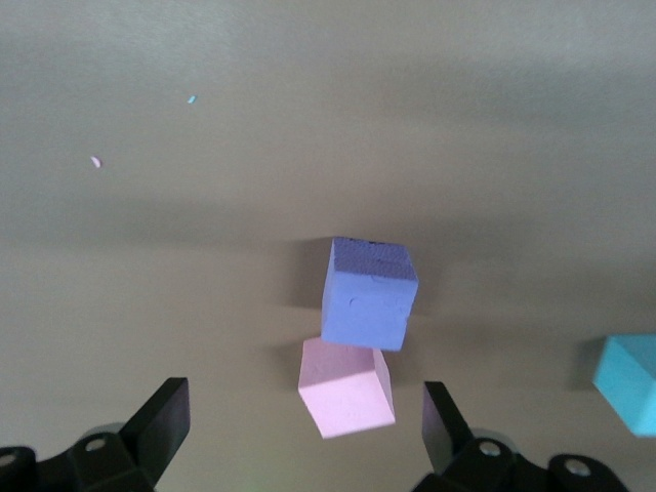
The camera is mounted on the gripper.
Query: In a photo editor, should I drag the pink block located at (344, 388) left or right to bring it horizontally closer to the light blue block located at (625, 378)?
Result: Right
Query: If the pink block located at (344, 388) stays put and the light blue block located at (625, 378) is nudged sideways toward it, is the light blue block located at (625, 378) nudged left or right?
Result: Left
